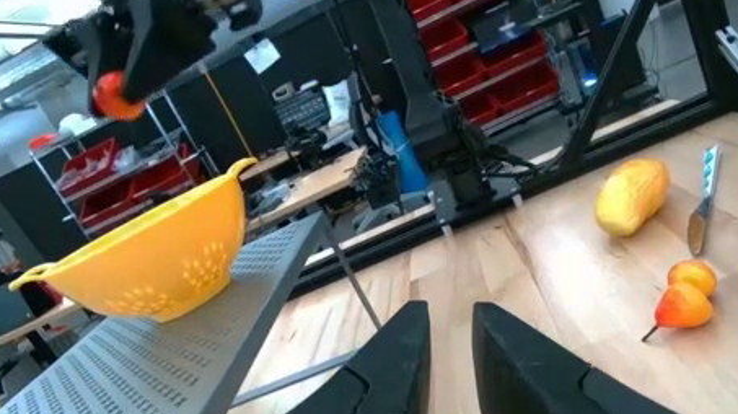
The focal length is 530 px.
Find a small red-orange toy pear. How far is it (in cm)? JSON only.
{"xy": [116, 108], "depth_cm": 36.8}
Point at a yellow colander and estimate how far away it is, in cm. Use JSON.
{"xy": [145, 273], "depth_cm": 34.1}
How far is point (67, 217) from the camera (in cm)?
489.1
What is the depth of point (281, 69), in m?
4.75
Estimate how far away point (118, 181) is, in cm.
490.0
